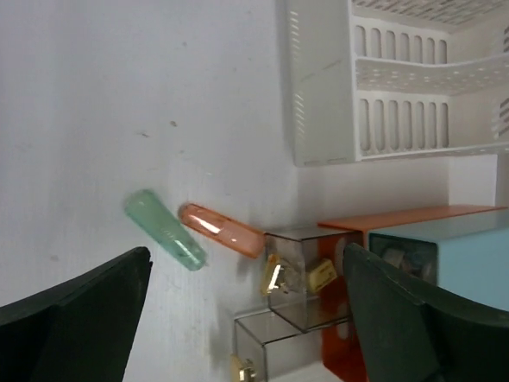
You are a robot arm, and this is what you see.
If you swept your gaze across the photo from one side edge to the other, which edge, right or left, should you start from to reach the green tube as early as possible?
Left.
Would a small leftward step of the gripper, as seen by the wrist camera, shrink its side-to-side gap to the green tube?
Yes.
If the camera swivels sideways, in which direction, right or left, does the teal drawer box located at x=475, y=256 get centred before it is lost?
Right.
